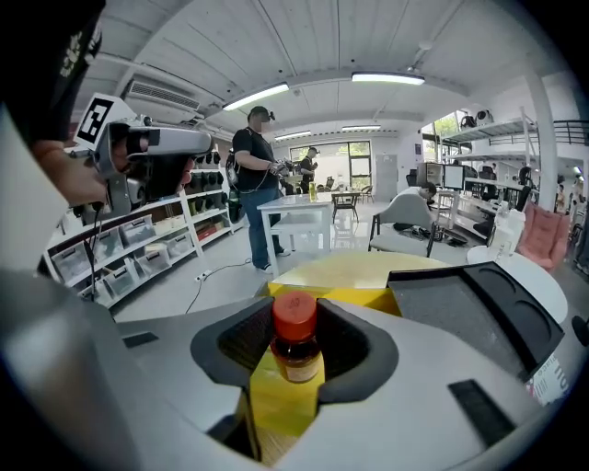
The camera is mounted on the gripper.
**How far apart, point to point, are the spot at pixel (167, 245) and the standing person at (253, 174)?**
around 5.8 feet

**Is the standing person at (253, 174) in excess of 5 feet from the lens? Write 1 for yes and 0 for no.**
0

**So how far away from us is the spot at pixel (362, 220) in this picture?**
around 10.2 feet

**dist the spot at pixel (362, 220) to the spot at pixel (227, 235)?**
around 10.4 feet

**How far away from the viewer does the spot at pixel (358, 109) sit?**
around 9.4 feet

